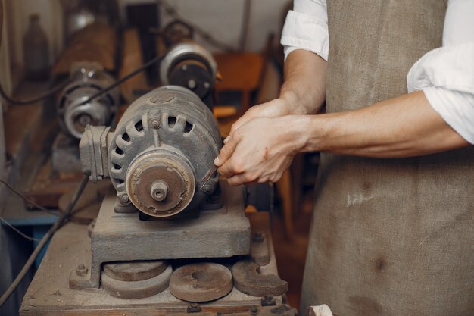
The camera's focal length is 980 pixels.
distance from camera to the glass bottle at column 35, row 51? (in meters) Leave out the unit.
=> 3.199
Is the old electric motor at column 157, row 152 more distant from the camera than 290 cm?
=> no
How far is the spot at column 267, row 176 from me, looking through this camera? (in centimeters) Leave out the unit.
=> 181.5
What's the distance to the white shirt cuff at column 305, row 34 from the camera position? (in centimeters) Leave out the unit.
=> 202.4
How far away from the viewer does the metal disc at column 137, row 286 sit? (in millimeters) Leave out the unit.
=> 1855
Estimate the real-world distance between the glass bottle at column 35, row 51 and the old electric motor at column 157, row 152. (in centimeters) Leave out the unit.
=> 154.6
